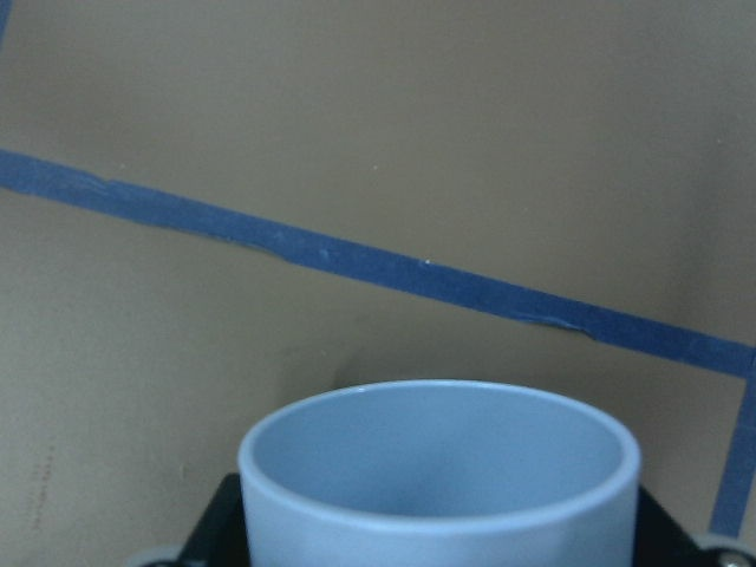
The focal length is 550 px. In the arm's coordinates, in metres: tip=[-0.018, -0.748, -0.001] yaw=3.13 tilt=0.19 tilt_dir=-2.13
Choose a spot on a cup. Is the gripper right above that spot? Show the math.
Cup: at (414, 473)
Where the gripper would land: (421, 482)
Gap right in the image ≈ -0.004 m
Gap up in the image ≈ 0.007 m
Image right, in the arm's axes = (cos(yaw), sin(yaw)) = (cos(3.13), sin(3.13)) = (-1.000, 0.012)
Image up, in the arm's axes = (-sin(yaw), cos(yaw)) = (-0.012, -1.000)
Move = gap right × image right + gap up × image up = -0.004 × (-1.000, 0.012) + 0.007 × (-0.012, -1.000) = (0.004, -0.007) m
Goal = tip + move = (-0.018, -0.748) + (0.004, -0.007) = (-0.014, -0.755) m
Distance to move = √(0.004² + (-0.007)²) = 0.008 m
Lined up (within 0.02 m)? 0.008 < 0.02, so yes
